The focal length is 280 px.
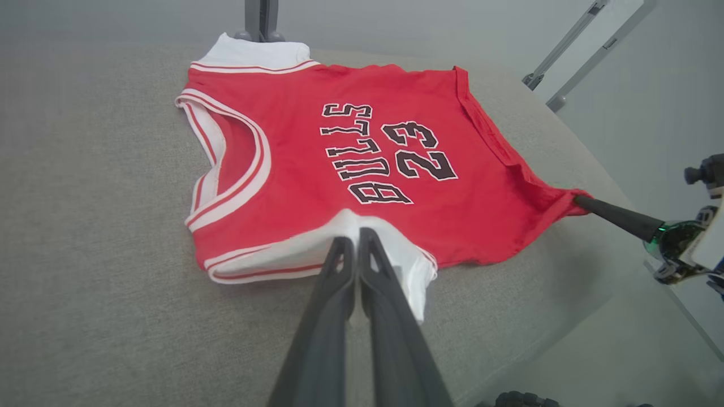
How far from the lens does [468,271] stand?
28.6 cm

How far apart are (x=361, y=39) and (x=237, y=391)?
0.80 meters

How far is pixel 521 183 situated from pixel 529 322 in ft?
0.58

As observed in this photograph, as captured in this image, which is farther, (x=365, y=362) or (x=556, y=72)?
(x=556, y=72)

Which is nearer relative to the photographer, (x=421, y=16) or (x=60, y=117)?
(x=60, y=117)

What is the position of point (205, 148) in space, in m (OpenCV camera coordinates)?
(-0.144, -0.062, 0.253)

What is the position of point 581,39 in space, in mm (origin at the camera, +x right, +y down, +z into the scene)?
(764, -617, 930)

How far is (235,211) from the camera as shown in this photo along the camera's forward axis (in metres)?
0.22

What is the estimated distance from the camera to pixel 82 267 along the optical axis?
0.18m

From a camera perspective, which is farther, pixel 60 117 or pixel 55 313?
pixel 60 117

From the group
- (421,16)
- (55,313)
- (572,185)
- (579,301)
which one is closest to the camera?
(55,313)

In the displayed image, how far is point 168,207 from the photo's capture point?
217 mm

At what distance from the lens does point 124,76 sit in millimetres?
278

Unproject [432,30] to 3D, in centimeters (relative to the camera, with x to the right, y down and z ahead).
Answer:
(19.7, -52.4, 76.9)

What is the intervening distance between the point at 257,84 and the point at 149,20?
43.0 cm

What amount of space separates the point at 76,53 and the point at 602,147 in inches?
49.76

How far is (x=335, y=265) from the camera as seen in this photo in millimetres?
89

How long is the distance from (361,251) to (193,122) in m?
0.26

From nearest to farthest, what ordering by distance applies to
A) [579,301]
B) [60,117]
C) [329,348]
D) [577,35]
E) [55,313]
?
[329,348] < [55,313] < [60,117] < [579,301] < [577,35]

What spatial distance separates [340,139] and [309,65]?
129 mm

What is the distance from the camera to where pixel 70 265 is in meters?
0.18

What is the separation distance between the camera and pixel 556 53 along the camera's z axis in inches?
38.71

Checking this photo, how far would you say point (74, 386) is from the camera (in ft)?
0.50
